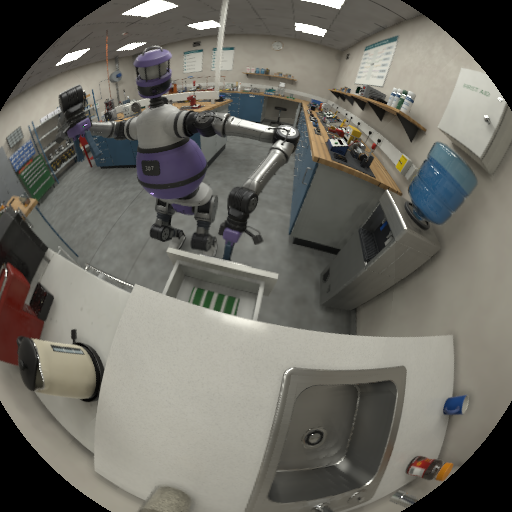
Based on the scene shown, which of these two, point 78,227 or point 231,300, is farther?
point 78,227

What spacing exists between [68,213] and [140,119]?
265.5 centimetres

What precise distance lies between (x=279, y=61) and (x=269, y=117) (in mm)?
1782

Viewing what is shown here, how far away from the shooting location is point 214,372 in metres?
0.303

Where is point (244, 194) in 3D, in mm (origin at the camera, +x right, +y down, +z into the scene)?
(-31, -168, 464)

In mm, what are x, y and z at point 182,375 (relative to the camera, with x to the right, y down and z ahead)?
(-153, 248, 288)

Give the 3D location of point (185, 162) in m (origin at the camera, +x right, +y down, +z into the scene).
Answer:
(-0.327, -0.433, 0.698)

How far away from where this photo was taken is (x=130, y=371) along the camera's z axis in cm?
26.5

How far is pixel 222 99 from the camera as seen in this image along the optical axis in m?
1.809

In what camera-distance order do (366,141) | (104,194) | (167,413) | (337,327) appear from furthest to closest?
(104,194), (366,141), (337,327), (167,413)

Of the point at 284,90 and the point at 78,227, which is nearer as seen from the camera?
the point at 78,227

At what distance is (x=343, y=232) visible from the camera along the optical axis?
1403 millimetres

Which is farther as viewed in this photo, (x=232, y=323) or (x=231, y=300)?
(x=231, y=300)

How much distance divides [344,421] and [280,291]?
3.554 feet

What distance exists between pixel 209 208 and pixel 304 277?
96.2 cm

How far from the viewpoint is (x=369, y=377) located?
0.308 metres

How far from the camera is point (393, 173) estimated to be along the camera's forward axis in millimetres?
1014

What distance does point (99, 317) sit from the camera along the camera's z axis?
35.8cm

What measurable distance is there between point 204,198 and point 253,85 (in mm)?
4708

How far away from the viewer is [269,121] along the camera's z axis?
4.070 meters

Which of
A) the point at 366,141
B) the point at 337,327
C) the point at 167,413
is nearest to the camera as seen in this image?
the point at 167,413

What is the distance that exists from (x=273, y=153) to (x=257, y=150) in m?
2.715

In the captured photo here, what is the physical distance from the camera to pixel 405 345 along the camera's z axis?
355mm
